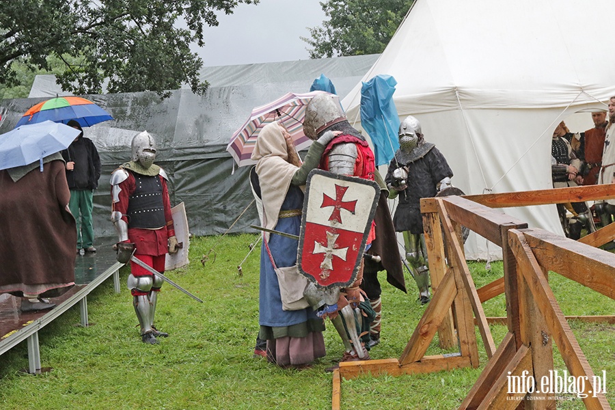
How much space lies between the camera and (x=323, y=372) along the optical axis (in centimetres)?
469

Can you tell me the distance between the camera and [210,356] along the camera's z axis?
553 cm

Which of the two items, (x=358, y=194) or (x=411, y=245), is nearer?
(x=358, y=194)

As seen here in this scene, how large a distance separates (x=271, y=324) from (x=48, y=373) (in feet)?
5.99

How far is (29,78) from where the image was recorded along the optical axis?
43.4 meters

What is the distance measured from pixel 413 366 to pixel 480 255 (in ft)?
16.0

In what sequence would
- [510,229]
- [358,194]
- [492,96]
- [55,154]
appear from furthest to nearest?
[492,96] > [55,154] > [358,194] > [510,229]

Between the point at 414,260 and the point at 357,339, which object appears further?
the point at 414,260

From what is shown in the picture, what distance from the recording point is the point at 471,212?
3164 mm

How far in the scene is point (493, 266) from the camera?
8680 millimetres

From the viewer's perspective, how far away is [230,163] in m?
12.7

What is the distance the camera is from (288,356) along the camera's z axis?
478cm

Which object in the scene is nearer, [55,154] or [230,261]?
[55,154]

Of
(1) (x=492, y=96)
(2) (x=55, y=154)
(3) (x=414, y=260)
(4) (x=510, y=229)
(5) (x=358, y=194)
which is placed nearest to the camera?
(4) (x=510, y=229)

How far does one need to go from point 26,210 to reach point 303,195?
2.34 m

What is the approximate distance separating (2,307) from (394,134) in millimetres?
4217

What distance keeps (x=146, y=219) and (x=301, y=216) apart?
6.10 ft

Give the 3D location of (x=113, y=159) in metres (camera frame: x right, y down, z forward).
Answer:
(-3.39, -0.79, 12.78)

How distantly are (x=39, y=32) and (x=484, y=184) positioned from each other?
7.60 m

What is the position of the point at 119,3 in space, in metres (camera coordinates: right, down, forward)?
(-3.33, -3.57, 12.97)

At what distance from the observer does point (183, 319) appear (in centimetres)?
706

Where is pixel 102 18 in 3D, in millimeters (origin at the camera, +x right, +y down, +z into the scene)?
(-3759, -3409, 13414)

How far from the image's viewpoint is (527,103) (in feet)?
29.6
